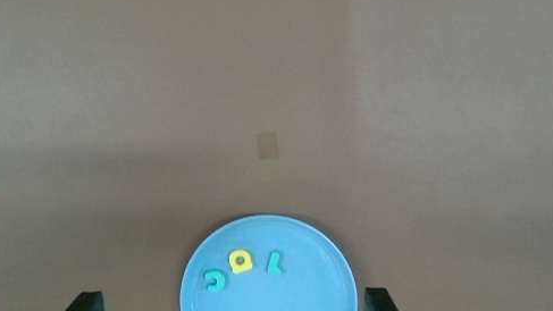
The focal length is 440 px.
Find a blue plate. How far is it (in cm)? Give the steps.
Position in the image: (269, 291)
Endpoints: (181, 301), (357, 301)
Span in the image = 357 - 181 = 176 px
Physical span ~ 19.8 cm
Distance from the camera = focal length * physical span / span in the image = 440 * 19.8 / 176 = 49.5 cm
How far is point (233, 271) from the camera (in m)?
0.506
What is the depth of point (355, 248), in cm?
50.8
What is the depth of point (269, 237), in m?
0.504
